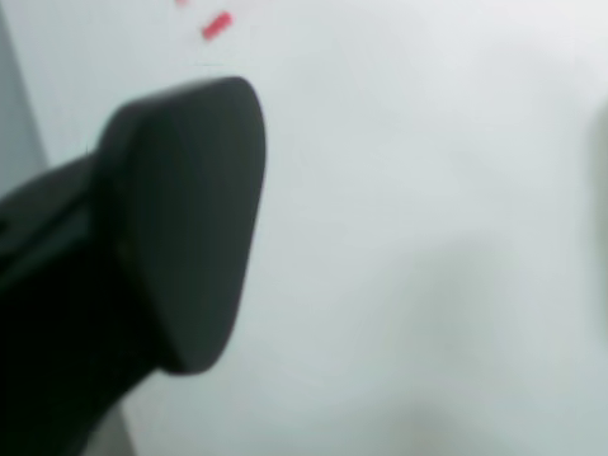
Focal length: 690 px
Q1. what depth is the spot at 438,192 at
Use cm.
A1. approximately 25.3 cm

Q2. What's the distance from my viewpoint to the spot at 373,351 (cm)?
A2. approximately 29.2 cm

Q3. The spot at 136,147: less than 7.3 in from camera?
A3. yes

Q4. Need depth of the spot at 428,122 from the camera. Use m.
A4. approximately 0.252 m

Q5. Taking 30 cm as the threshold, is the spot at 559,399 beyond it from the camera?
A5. no

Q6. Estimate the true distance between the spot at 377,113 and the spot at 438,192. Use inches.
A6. approximately 1.6 in

